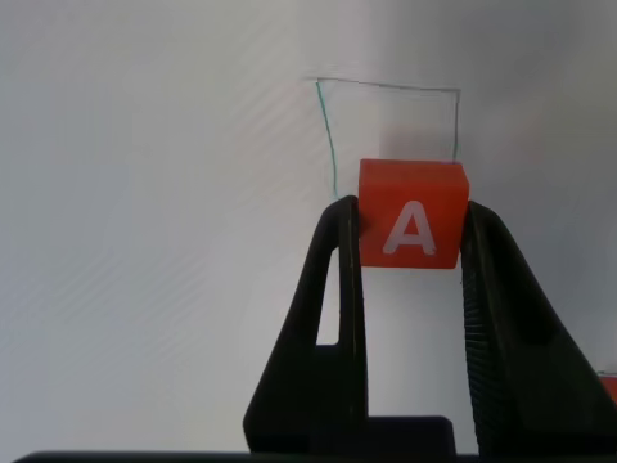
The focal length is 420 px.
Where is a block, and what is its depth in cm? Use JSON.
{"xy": [410, 193], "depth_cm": 11.8}
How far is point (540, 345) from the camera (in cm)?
8.1
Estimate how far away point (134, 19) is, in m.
0.14
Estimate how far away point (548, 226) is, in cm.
16.5
